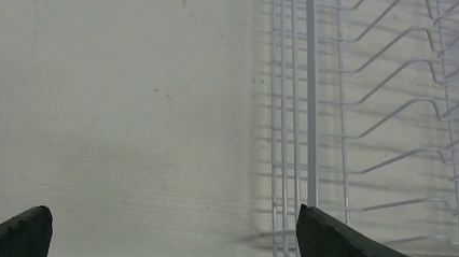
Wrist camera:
Prompt: Is the rack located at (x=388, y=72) inside 200 mm of the manipulator's finger tips? (Y/N)
Response: N

